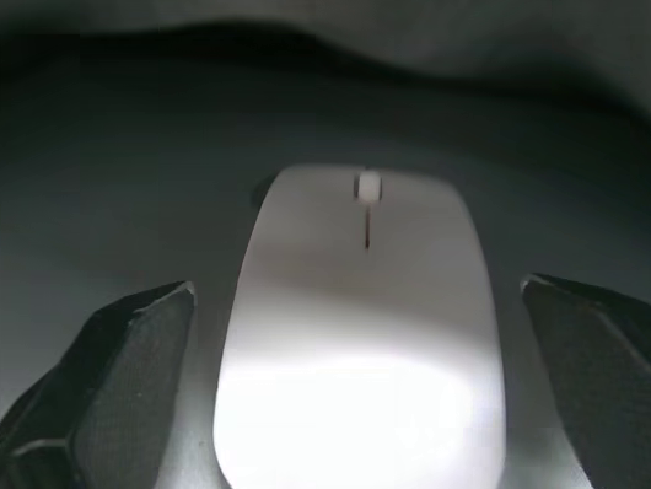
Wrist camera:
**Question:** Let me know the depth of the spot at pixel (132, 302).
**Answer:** 8.2 centimetres.

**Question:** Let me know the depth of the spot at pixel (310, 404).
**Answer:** 8.6 centimetres.

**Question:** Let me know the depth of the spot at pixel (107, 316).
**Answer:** 7.5 centimetres.

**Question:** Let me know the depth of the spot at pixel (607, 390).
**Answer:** 7.3 centimetres.

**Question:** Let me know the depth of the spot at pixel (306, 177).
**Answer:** 13.4 centimetres.

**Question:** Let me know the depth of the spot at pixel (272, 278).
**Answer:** 10.2 centimetres.

